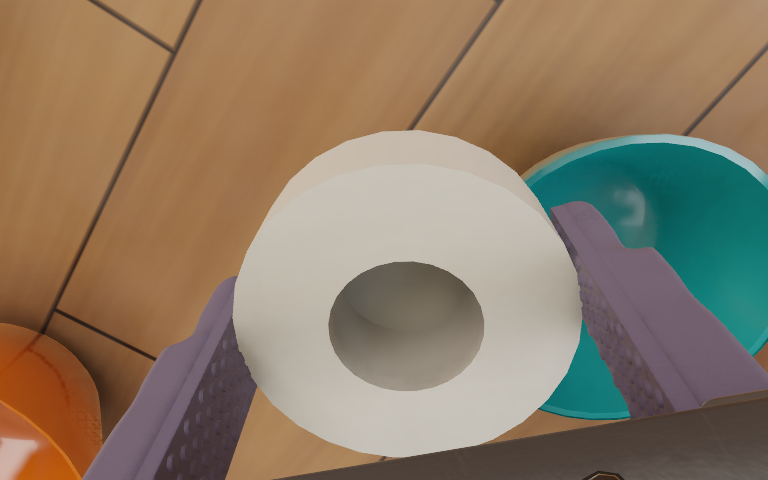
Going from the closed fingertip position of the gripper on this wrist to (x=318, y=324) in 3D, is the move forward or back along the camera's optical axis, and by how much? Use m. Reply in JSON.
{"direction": "back", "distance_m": 0.023}

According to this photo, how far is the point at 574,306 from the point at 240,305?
2.96 inches

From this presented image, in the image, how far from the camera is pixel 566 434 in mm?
62

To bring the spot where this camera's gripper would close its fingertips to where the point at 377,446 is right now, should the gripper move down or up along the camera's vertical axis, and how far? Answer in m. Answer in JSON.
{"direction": "down", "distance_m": 0.045}

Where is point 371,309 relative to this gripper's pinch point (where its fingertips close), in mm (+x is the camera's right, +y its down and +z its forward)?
(-9, 11, 6)

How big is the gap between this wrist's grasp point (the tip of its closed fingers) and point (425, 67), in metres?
0.094

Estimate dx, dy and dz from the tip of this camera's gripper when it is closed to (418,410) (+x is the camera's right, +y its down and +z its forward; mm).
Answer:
(3, 34, -13)

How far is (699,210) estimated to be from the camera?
8.20 inches

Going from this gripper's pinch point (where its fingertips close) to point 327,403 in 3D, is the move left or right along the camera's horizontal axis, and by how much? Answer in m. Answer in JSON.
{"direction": "left", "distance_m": 0.020}

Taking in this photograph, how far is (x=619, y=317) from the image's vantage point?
0.320 feet

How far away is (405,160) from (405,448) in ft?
0.251

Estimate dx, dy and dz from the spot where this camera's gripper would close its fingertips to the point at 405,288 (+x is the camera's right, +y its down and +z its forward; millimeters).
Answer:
(0, 5, 2)

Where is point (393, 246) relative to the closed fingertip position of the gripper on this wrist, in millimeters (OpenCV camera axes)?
(-4, -7, -32)

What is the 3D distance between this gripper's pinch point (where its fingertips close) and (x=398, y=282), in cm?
0.4

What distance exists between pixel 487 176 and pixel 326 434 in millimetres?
78

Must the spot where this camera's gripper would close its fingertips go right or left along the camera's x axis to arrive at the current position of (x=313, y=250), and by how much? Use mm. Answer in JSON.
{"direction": "left", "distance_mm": 21}

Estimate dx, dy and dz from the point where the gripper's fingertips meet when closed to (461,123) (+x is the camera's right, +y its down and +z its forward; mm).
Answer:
(25, -54, 67)

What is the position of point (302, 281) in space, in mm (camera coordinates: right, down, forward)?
(-18, 9, 125)

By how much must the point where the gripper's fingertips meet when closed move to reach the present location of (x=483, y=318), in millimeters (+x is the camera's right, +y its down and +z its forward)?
(17, 9, -23)

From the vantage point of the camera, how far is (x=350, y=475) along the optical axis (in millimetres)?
64
